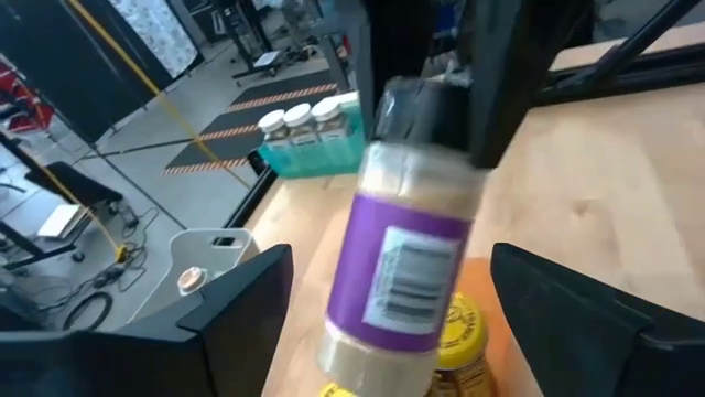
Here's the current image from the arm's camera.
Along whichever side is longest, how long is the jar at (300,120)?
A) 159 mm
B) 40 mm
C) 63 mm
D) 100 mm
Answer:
C) 63 mm
